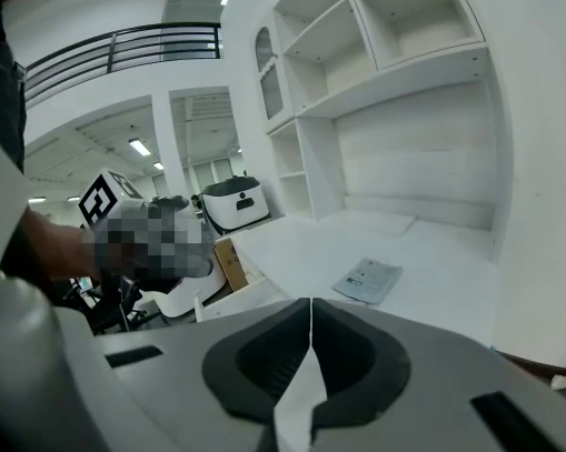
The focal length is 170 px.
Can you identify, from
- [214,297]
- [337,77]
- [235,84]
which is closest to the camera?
[337,77]

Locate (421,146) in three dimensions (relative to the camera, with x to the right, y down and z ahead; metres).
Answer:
(0.508, -0.298, 0.454)

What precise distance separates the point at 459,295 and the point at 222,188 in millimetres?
1557

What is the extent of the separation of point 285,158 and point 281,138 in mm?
120

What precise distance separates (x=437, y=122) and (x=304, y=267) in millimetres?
678

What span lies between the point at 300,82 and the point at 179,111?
9.482 feet

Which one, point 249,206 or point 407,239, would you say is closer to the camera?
point 407,239

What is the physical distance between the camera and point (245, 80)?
1.412 metres

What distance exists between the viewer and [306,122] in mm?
681

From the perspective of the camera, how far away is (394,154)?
56.7 cm

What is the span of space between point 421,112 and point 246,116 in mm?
1740

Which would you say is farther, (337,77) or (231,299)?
(337,77)

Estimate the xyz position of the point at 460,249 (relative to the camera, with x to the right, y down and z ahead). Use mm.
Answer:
(494, 76, 317)

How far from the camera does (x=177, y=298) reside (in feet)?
3.825

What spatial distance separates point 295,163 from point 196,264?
0.914 meters

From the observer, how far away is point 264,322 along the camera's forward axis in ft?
0.266

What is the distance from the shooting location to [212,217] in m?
1.482

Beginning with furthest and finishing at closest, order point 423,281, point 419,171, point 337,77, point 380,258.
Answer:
point 337,77 → point 419,171 → point 380,258 → point 423,281

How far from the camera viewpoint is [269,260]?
1.892 feet

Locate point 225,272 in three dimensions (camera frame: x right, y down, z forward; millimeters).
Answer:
(-430, 344, 1224)

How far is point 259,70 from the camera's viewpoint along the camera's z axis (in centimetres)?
73.6

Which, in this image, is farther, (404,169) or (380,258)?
(404,169)

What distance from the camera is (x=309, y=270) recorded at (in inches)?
18.32
